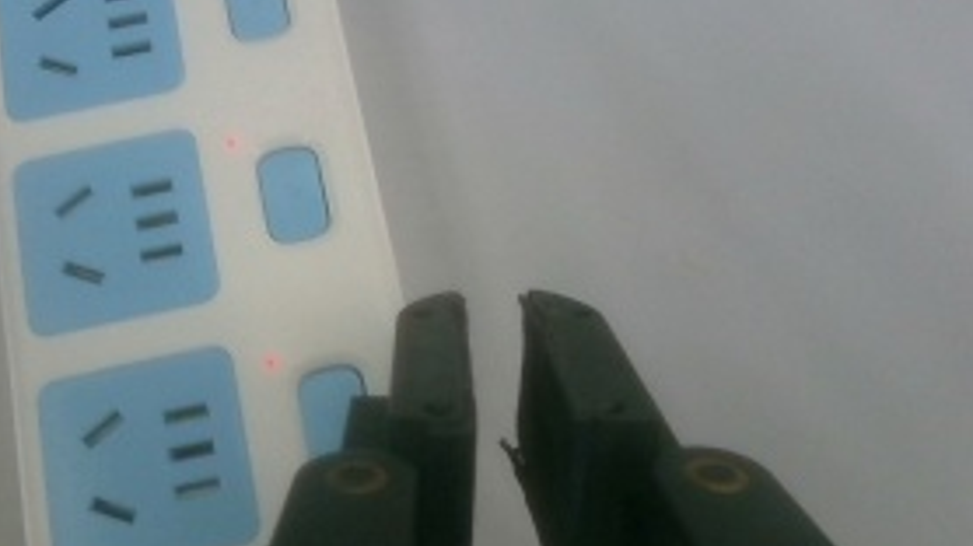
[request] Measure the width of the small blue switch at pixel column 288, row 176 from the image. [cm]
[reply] My estimate is 1.1 centimeters.
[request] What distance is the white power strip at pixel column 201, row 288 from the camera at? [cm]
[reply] 13.6 centimeters from the camera.
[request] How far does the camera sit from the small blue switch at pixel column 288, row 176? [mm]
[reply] Depth: 141 millimeters.
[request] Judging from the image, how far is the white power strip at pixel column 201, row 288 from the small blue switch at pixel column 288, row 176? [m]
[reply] About 0.026 meters apart.
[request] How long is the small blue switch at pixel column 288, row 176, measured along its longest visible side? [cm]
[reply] Roughly 1.7 centimeters at its longest.
